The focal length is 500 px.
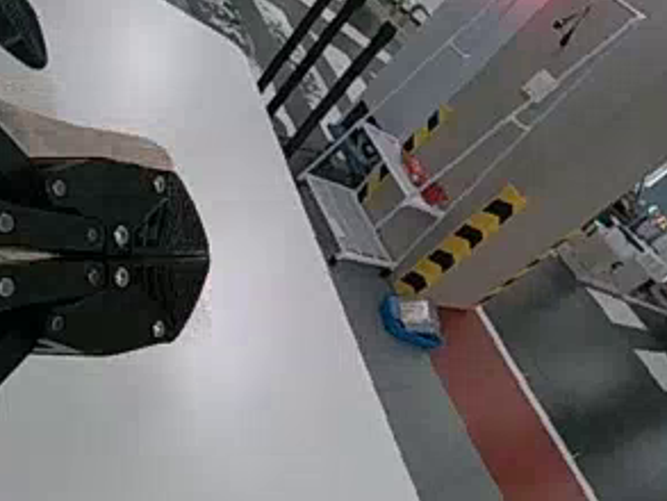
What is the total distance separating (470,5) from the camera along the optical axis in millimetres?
2495

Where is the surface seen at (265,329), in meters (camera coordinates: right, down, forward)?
(-0.071, 0.082, 0.526)

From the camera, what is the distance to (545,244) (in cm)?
271.1

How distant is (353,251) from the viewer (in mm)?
2390

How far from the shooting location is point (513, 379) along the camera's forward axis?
9.538ft

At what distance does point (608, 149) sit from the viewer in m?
2.135

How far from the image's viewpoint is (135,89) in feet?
2.166

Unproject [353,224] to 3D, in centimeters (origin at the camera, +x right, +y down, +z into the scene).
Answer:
(11.1, -13.6, 258.5)

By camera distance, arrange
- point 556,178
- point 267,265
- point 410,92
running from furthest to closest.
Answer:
point 410,92 → point 556,178 → point 267,265

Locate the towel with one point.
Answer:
(94,140)

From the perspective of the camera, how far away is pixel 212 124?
73.3 centimetres

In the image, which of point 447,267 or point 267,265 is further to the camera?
point 447,267

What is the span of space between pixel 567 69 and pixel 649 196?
357.68 inches

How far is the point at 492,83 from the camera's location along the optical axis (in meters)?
2.367

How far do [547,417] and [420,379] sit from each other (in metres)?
1.193

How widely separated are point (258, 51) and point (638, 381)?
4.873 metres

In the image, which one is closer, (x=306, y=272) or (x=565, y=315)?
(x=306, y=272)

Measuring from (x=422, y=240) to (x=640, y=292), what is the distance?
8.704 metres
